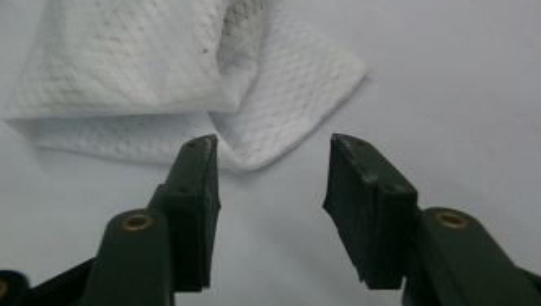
camera-to-pixel [269, 274] distance	14.1 cm
distance camera to the cloth at [153, 64]	14.8 cm
pixel [129, 253] camera depth	6.0 cm
pixel [437, 90] z-depth	17.4 cm
